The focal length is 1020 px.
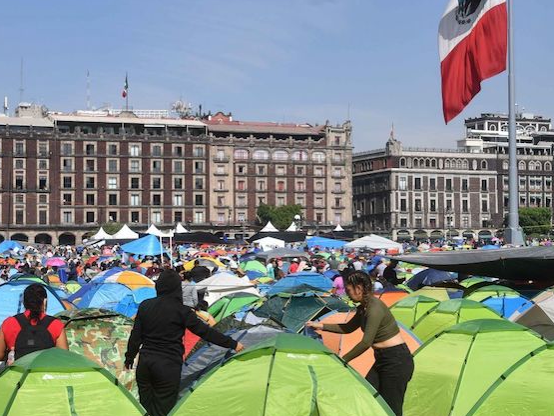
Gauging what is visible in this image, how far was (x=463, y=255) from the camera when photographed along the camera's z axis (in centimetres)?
1451

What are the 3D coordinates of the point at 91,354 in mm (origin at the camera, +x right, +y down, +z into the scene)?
(-2066, 1628, 11501)

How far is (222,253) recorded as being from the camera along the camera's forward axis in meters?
52.0

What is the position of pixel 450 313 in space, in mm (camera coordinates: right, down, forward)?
(2412, 1462, 14171)

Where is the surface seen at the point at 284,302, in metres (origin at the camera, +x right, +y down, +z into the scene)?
(0.13, 1.55, 16.89)

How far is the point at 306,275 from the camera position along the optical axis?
22.7 m

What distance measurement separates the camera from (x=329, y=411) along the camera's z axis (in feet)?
26.5

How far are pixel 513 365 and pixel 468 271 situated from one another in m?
6.10

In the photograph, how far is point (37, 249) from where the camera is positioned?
67.1 metres

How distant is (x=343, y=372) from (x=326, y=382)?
7.0 inches

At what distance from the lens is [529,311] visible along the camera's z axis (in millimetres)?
14246

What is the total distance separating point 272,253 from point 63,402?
109 feet

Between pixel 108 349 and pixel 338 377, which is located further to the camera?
pixel 108 349

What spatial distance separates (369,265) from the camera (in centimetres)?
3218

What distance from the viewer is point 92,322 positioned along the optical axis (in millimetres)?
11581

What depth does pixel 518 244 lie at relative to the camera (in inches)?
703

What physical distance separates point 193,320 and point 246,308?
370 inches

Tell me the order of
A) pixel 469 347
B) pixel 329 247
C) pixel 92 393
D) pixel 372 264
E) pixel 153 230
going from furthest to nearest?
pixel 329 247 > pixel 153 230 > pixel 372 264 > pixel 469 347 > pixel 92 393

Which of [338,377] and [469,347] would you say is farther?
[469,347]

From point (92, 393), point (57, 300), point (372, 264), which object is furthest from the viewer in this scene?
point (372, 264)

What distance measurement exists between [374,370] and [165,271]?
6.49 ft

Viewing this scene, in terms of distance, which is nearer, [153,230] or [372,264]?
[372,264]

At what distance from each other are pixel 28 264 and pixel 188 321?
27995 millimetres
